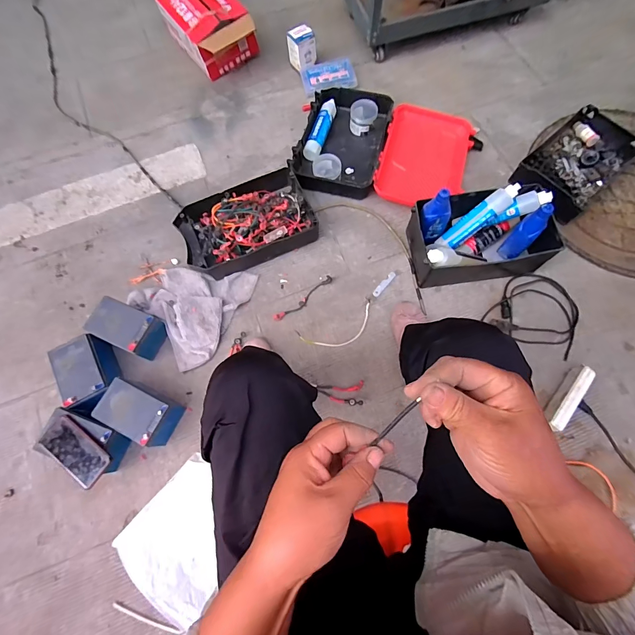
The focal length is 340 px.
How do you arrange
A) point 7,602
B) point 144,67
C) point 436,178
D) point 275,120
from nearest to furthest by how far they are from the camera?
1. point 7,602
2. point 436,178
3. point 275,120
4. point 144,67

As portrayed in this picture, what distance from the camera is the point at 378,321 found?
89.6 cm

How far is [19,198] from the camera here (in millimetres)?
1078

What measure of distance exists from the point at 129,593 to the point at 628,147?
1.661 meters

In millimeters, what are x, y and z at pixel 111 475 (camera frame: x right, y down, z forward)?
(-470, 360, 784)

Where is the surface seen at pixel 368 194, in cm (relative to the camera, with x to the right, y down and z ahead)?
(15.1, -36.5, 102.2)

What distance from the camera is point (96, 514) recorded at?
77.2 cm

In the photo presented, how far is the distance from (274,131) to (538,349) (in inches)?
39.87

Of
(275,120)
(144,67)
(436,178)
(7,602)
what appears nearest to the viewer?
(7,602)

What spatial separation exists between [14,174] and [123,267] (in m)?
0.549

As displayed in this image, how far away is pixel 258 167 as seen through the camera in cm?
107.2

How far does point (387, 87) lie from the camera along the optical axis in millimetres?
1182

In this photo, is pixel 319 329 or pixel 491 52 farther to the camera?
pixel 491 52

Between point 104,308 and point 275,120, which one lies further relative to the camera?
point 275,120

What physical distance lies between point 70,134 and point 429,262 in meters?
1.238

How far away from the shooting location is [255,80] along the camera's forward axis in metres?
1.214

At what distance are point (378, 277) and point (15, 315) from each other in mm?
986

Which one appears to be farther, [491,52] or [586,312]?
[491,52]

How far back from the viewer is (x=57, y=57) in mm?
1271

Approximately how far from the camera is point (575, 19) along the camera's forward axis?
1202 mm

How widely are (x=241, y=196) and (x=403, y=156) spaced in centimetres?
49.9

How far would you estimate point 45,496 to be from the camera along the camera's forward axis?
2.558 feet

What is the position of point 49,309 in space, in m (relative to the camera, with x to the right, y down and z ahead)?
(-0.730, -0.023, 0.936)
